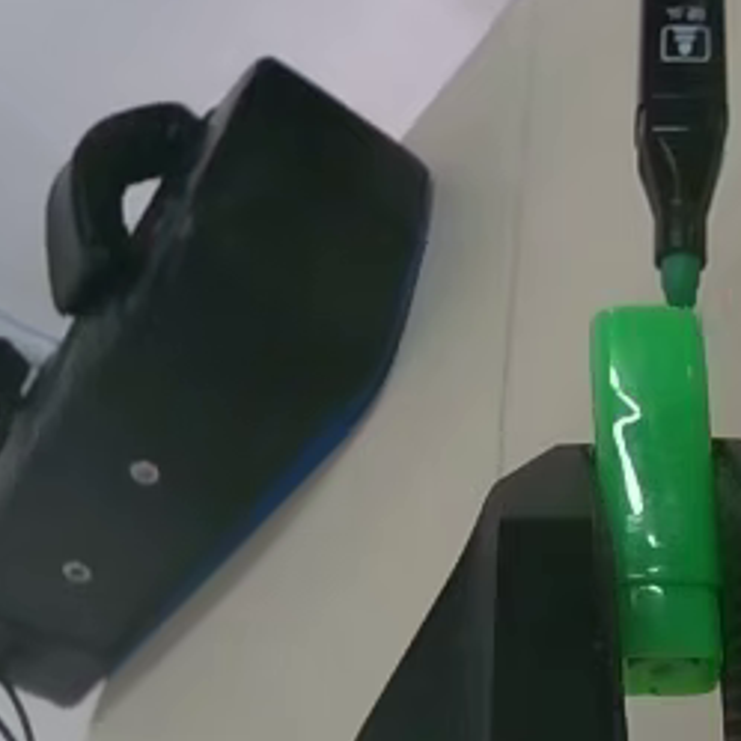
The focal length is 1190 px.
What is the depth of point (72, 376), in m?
0.501
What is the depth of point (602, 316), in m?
0.106
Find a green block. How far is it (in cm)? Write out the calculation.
Pixel: (644, 346)
Edge pixels: (644, 306), (668, 695)
Size in the image = √((668 − 644)² + (695 − 306)²) = 390 px
Real size ≈ 3.4 cm
Distance from the camera = focal length × real size ÷ size in the image = 1190 × 3.4 ÷ 390 = 10.4 cm
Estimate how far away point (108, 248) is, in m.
0.499
